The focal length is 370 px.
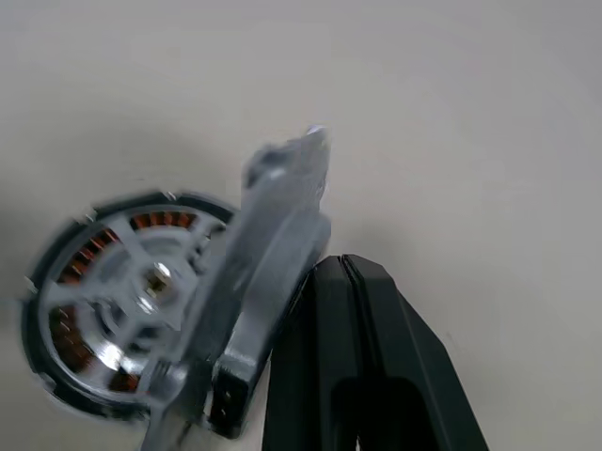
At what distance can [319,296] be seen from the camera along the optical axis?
0.226 feet

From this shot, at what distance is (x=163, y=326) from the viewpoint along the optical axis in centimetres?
13.8

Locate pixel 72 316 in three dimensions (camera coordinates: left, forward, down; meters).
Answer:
(0.081, 0.133, 0.033)

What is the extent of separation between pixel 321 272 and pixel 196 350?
0.028m

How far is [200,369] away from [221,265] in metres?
0.018

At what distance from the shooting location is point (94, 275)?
0.463 feet

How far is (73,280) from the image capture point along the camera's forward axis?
138mm

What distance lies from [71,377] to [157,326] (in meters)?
0.031

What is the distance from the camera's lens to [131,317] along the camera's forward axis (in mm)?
138

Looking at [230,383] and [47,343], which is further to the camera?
[47,343]

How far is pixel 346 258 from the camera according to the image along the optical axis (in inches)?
3.19

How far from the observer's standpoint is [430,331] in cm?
6.7

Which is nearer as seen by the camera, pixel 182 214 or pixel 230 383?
pixel 230 383

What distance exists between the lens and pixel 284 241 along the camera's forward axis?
0.079m

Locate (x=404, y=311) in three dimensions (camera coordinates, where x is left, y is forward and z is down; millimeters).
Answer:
(-20, 68, 16)

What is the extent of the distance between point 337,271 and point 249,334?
0.070 ft

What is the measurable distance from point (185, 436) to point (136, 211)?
0.109 m

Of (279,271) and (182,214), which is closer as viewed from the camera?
(279,271)

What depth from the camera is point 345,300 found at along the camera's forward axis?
6.9cm

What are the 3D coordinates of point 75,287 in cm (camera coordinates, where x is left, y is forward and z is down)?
(8.2, 13.7, 2.3)
